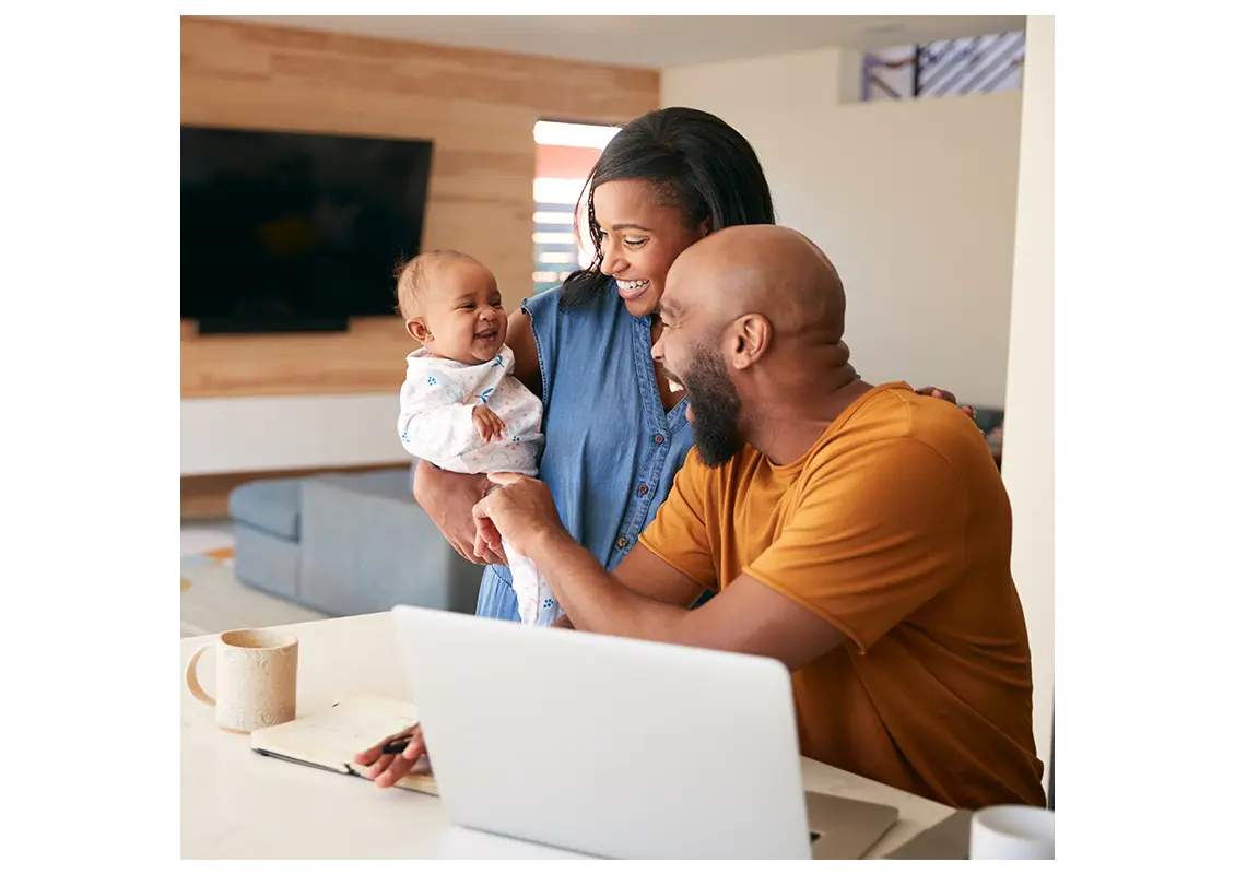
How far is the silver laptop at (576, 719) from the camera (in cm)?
100.2
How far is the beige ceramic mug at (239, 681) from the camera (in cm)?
132.5
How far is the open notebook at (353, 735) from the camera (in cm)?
129.2
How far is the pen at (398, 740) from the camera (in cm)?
121.4
